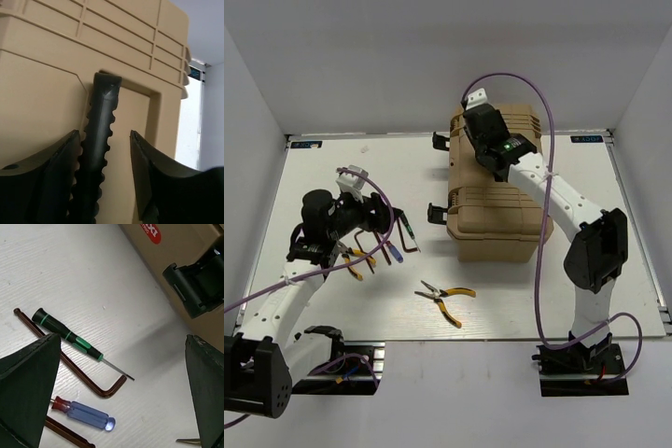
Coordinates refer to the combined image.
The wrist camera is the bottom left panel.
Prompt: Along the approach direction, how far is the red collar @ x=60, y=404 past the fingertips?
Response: Along the tool axis, the red collar @ x=60, y=404 sits beyond the tool tip by 1.0in.

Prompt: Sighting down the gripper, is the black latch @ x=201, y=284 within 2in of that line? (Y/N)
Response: N

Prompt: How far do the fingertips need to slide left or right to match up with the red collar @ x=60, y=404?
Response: Laterally, the red collar @ x=60, y=404 lies away from the gripper tips by 2.9in left.

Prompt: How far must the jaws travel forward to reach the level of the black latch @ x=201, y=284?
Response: In the gripper's forward direction, the gap from the tips to the black latch @ x=201, y=284 measures 3.6in.

